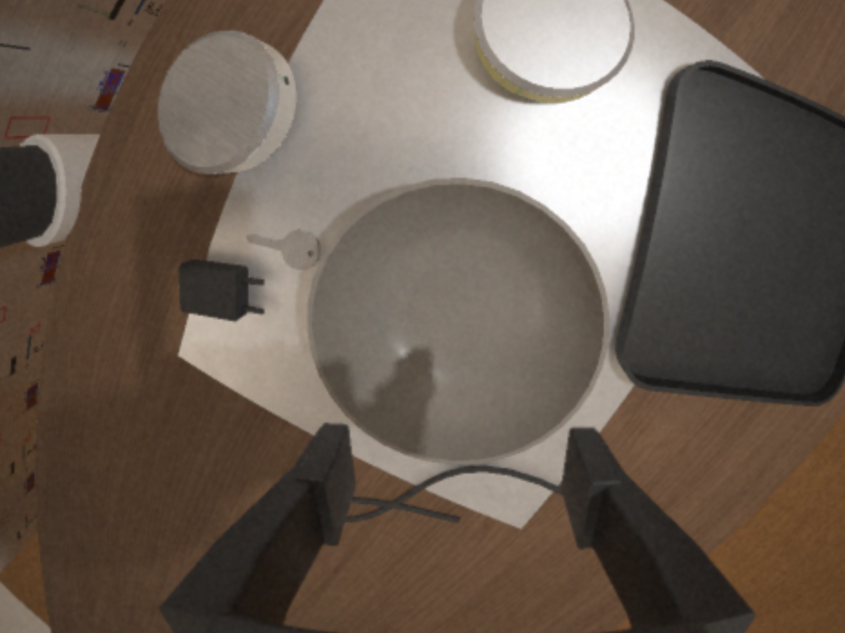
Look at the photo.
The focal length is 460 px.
Q: need to line up on the can located at column 225, row 104, how much each way
A: Left: 12.9 centimetres, then up: 12.6 centimetres
Q: Is the can located at column 552, row 26 on the left or right of the gripper as seen in the photo?
A: Right
Q: How far is the charger from the end effector fingertips?
A: ~21.0 centimetres
Q: If I wanted my jaws lined up with the tray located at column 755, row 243, how far would I slide sideways?
A: Right: 19.2 centimetres
Q: How far is the key from me, looking through this camera?
A: ~26.9 centimetres
